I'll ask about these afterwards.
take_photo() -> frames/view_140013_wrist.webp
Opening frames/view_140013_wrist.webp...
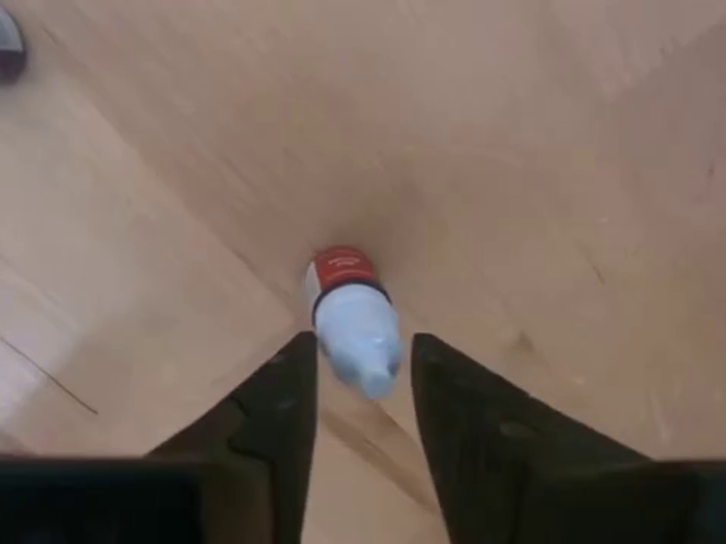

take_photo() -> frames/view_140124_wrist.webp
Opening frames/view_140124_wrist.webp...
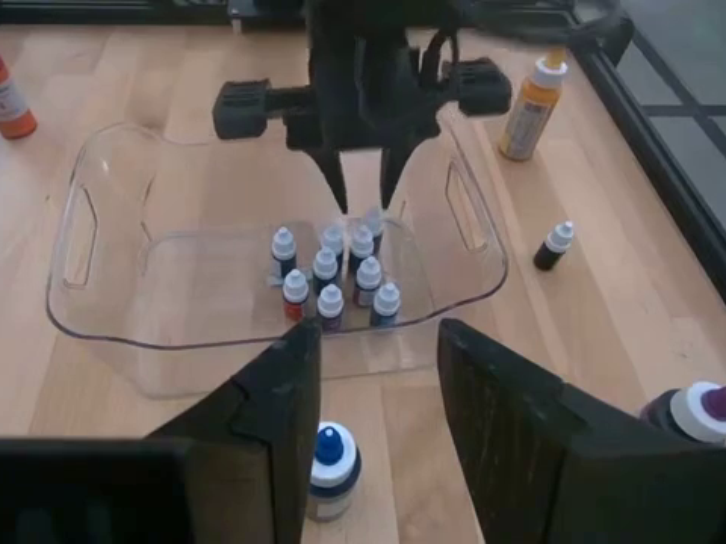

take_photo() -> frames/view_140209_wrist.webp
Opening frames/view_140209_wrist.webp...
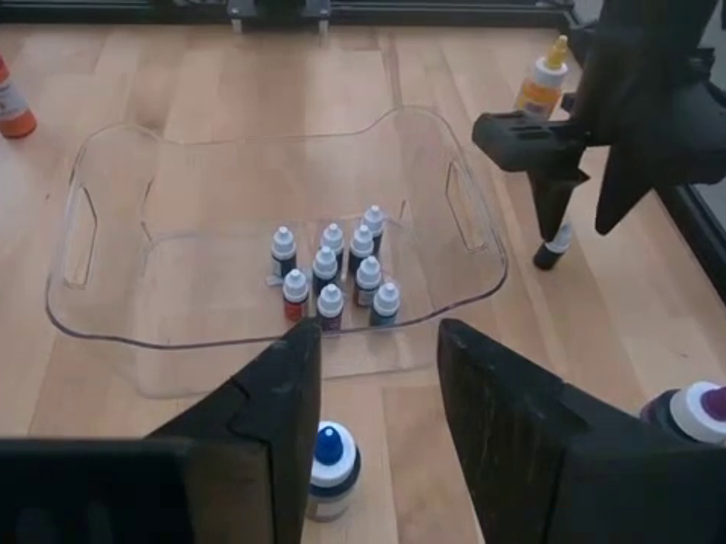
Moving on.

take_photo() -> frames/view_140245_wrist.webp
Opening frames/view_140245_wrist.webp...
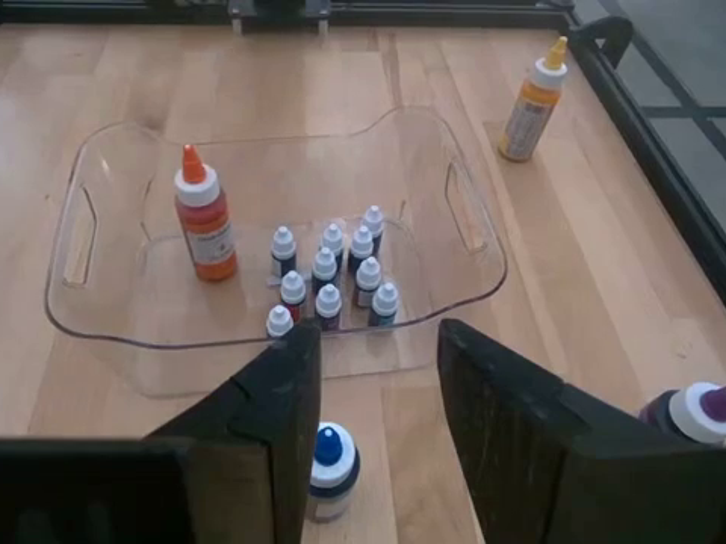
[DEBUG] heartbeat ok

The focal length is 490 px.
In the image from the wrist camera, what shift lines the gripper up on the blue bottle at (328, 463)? Just 11 mm left and 109 mm down.
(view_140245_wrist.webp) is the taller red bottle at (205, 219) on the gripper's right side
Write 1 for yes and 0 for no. 0
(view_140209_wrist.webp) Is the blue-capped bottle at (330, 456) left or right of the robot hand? Hmm, left.
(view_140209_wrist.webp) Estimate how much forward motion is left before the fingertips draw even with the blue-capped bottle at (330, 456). Approximately 90 mm.
